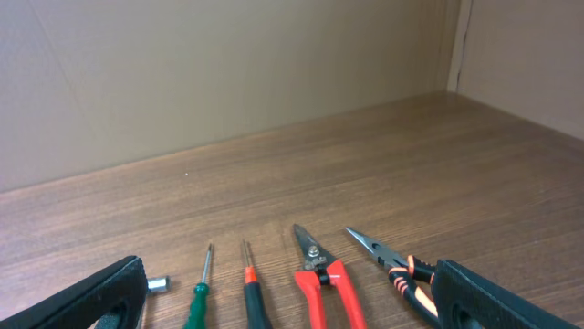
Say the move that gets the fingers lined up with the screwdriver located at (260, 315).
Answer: 2.6 centimeters to the left, then 15.8 centimeters down
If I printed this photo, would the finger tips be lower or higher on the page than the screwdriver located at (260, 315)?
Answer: higher
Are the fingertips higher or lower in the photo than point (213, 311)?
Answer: higher
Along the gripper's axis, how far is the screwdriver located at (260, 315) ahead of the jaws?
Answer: 10.8 centimeters
